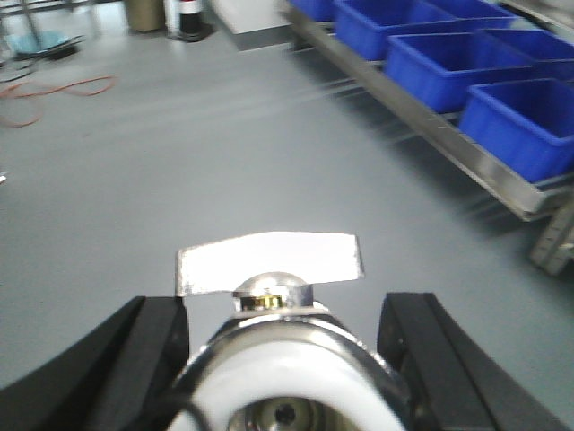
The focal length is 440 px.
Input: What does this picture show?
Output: It shows a view over a gripper at the bottom of the frame, looking across a plain grey floor towards blue bins on a metal rack or conveyor.
Input: Could you work out the distance between the spot at (421, 21) and the point at (289, 391)?
Output: ~2.28 meters
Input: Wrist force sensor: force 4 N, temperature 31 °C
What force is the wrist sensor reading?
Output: The wrist sensor is reading a force of 4 N.
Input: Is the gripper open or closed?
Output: I can't tell for sure, because the gripper is only partly in view and its fingertips aren't clear.
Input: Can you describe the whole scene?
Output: Most of the view is a smooth grey floor, with blue plastic bins on a low metal frame at the upper right and an orange cable lying at the upper left. At the bottom are black, white and shiny metal parts that seem to belong to the gripper.
